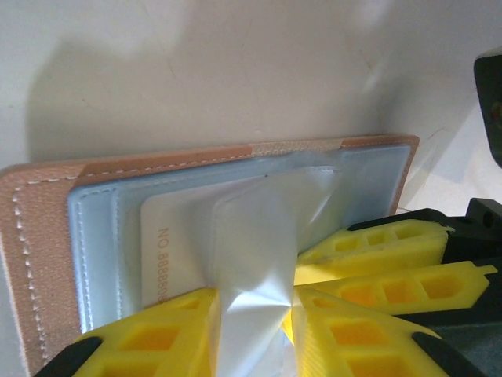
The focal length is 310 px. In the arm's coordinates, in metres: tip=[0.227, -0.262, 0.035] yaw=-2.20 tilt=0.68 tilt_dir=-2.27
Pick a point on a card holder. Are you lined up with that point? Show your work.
Card holder: at (47, 212)
Spot straight below the gripper: (235, 282)
Offset right in the image: about -0.042 m
Offset up in the image: about 0.041 m
Image right, in the arm's axes = (cos(yaw), sin(yaw)) = (cos(-2.20), sin(-2.20)) = (-0.589, -0.808)
Image up, in the arm's axes = (-sin(yaw), cos(yaw)) = (0.808, -0.589)
Move = offset right * image right + offset up * image up = -0.042 * (-0.589, -0.808) + 0.041 * (0.808, -0.589) = (0.058, 0.010) m
Goal = tip + move = (0.227, -0.262) + (0.058, 0.010) = (0.285, -0.252) m
Length of the move = sqrt(0.058^2 + 0.010^2) = 0.059 m
Lined up (within 0.02 m)? 0.059 >= 0.02, so no
